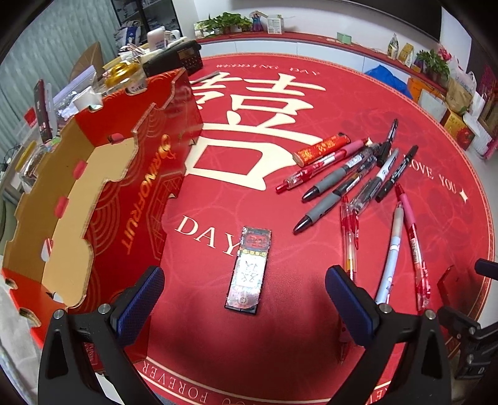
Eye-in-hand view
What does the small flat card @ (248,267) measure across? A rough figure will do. Approx. 2 cm.
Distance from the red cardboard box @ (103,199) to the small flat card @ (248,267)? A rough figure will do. Approx. 11 cm.
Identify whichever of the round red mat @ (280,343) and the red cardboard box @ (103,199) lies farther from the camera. The round red mat.
